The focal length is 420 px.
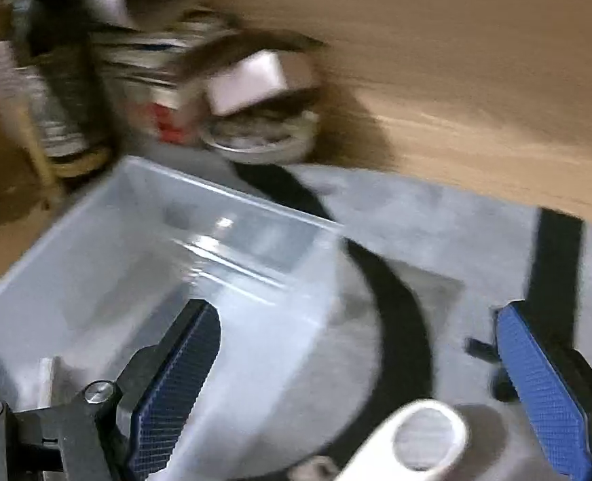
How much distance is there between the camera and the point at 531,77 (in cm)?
27.8

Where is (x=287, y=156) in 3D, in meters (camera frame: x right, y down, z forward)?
(-0.008, -0.071, 0.351)

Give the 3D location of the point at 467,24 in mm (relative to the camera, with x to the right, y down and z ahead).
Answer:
(131, -169, 277)

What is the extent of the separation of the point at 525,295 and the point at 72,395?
1.009 feet

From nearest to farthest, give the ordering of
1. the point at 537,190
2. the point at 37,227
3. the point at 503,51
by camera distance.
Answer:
1. the point at 503,51
2. the point at 537,190
3. the point at 37,227

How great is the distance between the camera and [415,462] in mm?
166

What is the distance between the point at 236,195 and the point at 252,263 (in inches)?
2.35

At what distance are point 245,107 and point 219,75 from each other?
37 millimetres

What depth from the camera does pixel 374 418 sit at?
0.214 m

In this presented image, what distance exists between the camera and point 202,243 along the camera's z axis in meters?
0.294

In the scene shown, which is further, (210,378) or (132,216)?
(132,216)

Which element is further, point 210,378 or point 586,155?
point 586,155

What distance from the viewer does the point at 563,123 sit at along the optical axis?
0.288 m

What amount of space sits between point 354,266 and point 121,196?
170 mm

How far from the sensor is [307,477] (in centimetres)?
19.4

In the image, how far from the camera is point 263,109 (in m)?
0.350

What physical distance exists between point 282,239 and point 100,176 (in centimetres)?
20.6

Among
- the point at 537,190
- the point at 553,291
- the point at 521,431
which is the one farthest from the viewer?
the point at 537,190

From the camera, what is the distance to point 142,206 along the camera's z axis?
0.969 ft

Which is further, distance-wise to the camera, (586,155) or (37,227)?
(37,227)

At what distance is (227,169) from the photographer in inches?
13.64

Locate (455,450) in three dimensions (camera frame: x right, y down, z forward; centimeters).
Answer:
(7.0, 10.0, 16.7)

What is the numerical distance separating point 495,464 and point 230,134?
1.026 feet
